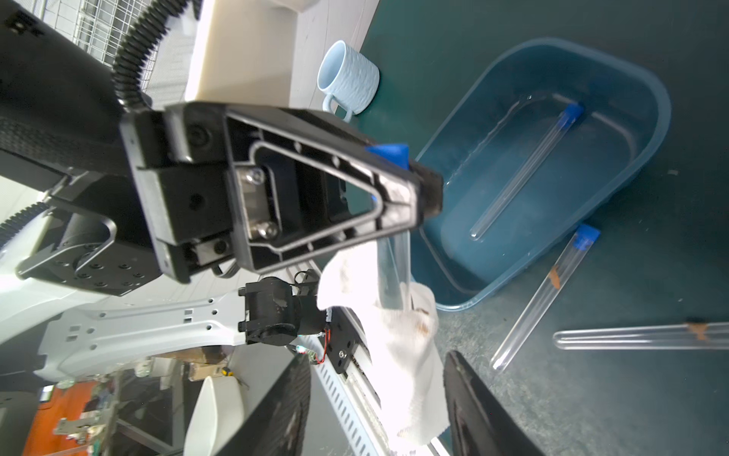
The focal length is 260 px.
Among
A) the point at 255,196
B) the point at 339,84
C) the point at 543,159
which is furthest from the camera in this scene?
the point at 339,84

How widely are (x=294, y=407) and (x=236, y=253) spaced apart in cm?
7.8

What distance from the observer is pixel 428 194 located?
0.324 ft

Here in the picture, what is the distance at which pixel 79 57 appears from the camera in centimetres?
12.0

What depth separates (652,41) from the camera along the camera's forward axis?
233 mm

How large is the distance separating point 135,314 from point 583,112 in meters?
0.53

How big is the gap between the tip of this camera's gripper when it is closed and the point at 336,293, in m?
0.05

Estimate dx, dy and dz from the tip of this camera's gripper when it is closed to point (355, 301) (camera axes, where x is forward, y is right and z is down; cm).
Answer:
(3.9, -1.4, -1.3)

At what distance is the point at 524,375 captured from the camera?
244 mm

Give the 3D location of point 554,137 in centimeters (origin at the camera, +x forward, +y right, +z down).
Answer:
(26.9, 19.2, -8.4)

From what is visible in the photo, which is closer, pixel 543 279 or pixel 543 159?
pixel 543 279

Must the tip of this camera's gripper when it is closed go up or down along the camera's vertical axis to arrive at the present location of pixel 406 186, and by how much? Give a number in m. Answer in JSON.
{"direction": "up", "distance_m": 0.063}

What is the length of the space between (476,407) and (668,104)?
23.4cm

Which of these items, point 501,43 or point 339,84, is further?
point 339,84

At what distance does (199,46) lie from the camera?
0.11 meters

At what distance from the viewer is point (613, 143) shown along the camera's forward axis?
235mm

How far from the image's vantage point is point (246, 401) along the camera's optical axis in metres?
0.60

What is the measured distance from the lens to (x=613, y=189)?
176mm

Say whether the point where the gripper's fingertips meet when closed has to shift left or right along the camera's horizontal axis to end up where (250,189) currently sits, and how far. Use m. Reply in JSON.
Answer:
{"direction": "left", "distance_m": 0.058}

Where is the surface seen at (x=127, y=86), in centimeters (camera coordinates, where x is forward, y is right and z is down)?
(11.3, -10.9, -5.7)

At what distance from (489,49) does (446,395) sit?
406 millimetres

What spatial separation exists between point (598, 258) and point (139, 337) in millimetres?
485

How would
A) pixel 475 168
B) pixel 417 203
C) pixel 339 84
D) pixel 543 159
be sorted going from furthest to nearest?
pixel 339 84 → pixel 475 168 → pixel 543 159 → pixel 417 203

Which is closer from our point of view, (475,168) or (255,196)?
(255,196)

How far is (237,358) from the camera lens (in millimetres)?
684

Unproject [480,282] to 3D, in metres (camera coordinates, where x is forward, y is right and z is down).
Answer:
(0.289, 0.123, 0.062)

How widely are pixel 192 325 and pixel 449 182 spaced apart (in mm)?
373
